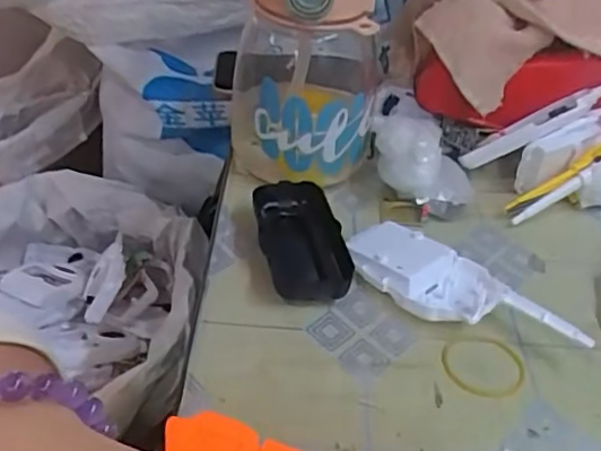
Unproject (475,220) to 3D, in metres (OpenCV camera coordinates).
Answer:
(0.132, -0.003, 0.503)

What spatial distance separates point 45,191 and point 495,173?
51.6 centimetres

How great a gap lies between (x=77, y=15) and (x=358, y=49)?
1.080ft

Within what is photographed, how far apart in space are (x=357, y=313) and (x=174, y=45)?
0.45 m

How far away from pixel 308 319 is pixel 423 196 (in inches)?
5.42

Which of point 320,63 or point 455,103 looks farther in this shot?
point 320,63

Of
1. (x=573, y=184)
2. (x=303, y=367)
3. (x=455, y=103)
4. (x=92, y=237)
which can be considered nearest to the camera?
(x=303, y=367)

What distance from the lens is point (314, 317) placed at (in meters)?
0.42

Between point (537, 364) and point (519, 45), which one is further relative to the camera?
point (519, 45)

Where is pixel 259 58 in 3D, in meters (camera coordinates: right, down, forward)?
(-0.039, -0.159, 0.642)

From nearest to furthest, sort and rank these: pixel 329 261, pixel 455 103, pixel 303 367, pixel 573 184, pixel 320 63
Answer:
pixel 303 367, pixel 329 261, pixel 573 184, pixel 455 103, pixel 320 63

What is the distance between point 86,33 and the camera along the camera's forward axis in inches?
29.19

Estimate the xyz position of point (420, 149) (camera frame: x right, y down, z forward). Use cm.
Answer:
(8.7, -5.5, 48.3)

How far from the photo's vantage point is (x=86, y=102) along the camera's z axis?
3.286 ft

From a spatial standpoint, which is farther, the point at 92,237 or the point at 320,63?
the point at 92,237

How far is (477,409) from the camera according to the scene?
368 mm

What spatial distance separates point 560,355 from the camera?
40.5cm

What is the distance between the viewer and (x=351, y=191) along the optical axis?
53.0 cm

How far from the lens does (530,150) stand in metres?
0.51

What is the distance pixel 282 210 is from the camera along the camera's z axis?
0.49 m

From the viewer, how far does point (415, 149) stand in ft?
1.59

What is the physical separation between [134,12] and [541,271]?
1.642 ft

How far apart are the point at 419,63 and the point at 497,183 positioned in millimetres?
131
